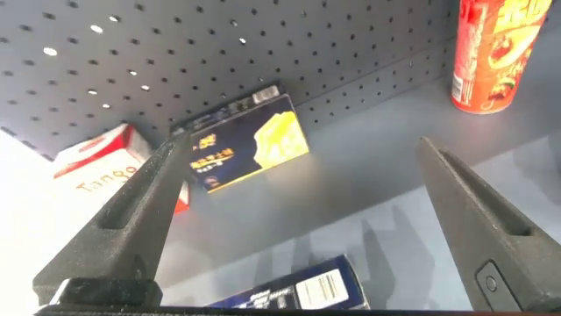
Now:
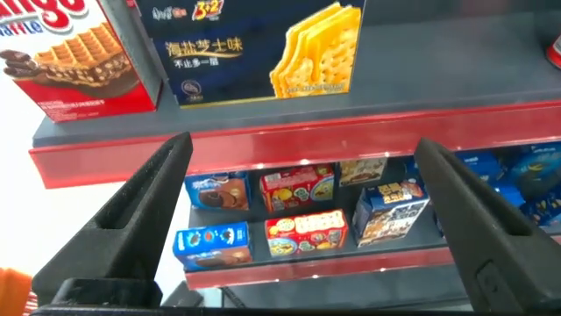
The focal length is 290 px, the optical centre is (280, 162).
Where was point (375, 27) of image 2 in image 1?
[376, 205]
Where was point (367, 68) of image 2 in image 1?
[383, 280]
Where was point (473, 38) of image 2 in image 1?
hidden
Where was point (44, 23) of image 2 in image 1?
out of view
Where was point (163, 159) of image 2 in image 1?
on the gripper
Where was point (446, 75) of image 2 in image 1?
hidden
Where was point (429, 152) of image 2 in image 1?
on the gripper
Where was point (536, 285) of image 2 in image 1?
on the gripper
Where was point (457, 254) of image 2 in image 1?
on the gripper
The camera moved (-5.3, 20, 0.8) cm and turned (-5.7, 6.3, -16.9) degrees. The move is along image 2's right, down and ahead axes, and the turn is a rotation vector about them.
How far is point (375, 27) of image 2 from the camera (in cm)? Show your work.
Same point in image 1: (376, 205)
Lens distortion: small
Without the rotation = (376, 205) rotated by (5.7, -6.3, 16.9) degrees = (329, 196)
Disparity in y = 196 - 27 = 169 px
Pixels from centre = 196 - 162 = 34 px
Depth = (focal length × move down - pixels from centre × move ahead) / disparity = (290 × 20 - 34 × 0.8) / 169 = (5800 - 27.2) / 169 = 5772.8 / 169 = 34.2 cm
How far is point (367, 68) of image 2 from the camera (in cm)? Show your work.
Same point in image 1: (383, 280)
Lens distortion: small
Without the rotation = (383, 280) rotated by (5.7, -6.3, 16.9) degrees = (314, 264)
Disparity in y = 264 - 68 = 196 px
Pixels from centre = 264 - 162 = 102 px
Depth = (focal length × move down - pixels from centre × move ahead) / disparity = (290 × 20 - 102 × 0.8) / 196 = (5800 - 81.6) / 196 = 5718.4 / 196 = 29.2 cm
